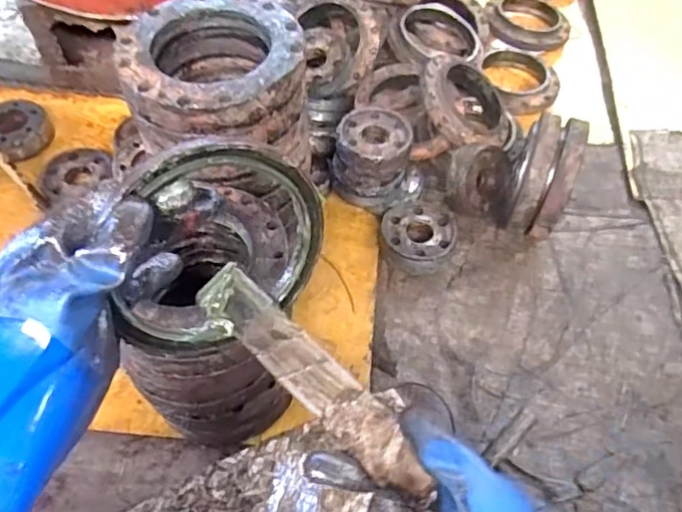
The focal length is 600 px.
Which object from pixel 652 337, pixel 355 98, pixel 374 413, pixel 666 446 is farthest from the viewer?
pixel 355 98

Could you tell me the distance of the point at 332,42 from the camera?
3.456ft

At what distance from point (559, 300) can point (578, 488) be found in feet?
0.96

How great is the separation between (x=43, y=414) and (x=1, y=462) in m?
0.03

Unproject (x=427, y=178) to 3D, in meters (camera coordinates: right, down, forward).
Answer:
(0.157, -0.141, 1.089)

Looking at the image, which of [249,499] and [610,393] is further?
[610,393]

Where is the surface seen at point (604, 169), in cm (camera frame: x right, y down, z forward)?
(49.6, -16.3, 113.2)

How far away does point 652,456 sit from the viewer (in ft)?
2.62

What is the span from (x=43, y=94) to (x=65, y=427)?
1.05 meters

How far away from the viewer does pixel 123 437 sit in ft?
2.68

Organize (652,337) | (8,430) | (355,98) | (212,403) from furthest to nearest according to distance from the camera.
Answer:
(355,98)
(652,337)
(212,403)
(8,430)

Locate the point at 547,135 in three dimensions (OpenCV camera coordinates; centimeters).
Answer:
(31.0, -18.2, 90.6)

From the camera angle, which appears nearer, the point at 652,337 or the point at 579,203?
the point at 652,337

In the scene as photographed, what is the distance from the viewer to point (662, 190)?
1094mm

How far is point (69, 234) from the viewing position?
34.2 cm

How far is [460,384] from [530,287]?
21.4 centimetres

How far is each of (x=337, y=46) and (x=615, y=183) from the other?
1.856 ft

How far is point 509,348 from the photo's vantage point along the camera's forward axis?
892 millimetres

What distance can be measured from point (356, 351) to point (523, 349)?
0.25 meters

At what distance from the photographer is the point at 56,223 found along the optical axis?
1.108 feet

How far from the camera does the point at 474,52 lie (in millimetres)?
1200

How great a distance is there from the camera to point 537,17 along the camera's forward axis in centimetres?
137.0
